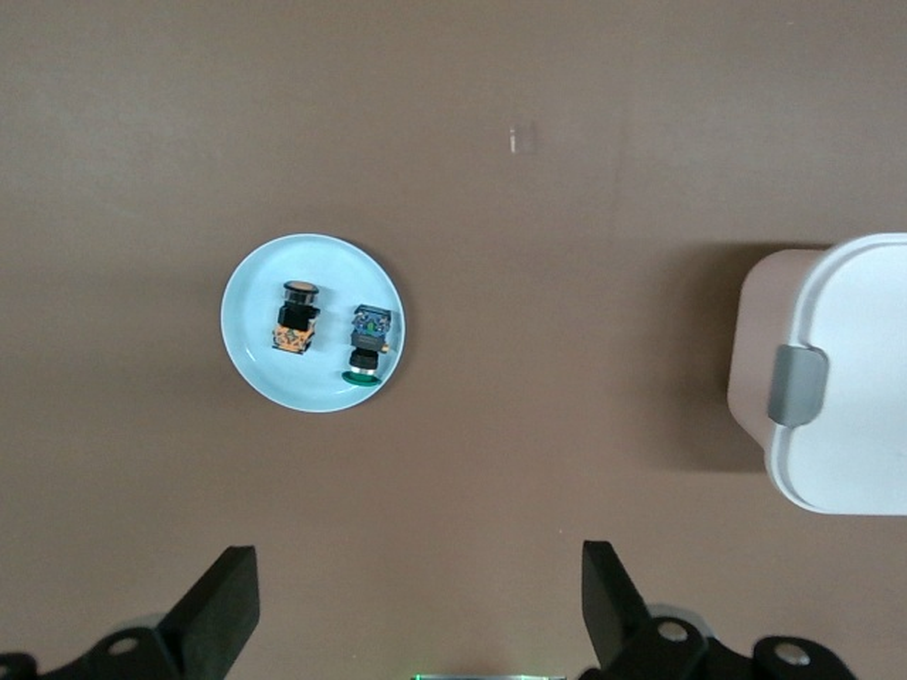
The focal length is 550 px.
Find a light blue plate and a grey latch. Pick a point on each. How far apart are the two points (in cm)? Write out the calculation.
Light blue plate: at (298, 381), depth: about 58.4 cm
Grey latch: at (801, 367), depth: about 42.4 cm
Gap across the image: about 43.8 cm
Depth gap = 58.4 - 42.4 = 16.0 cm
Total distance = sqrt(gap across the image^2 + depth gap^2) = sqrt(43.8^2 + 16.0^2) = 46.6 cm
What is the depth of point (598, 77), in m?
0.512
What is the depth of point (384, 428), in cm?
60.1
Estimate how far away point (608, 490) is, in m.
0.622
